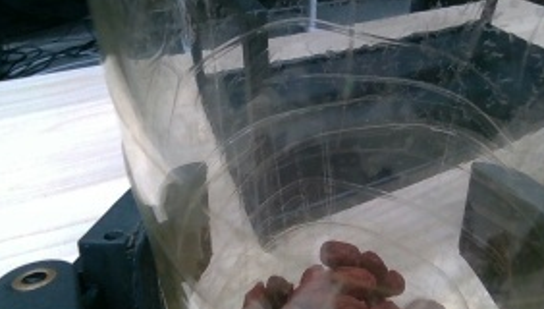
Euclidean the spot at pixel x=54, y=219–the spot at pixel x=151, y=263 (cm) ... 22.6
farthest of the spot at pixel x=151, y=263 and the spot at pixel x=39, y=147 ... spot at pixel x=39, y=147
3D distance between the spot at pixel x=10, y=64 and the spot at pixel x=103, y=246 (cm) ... 224.7
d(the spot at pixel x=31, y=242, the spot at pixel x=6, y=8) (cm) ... 210.7
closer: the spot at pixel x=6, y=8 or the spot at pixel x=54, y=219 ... spot at pixel x=54, y=219
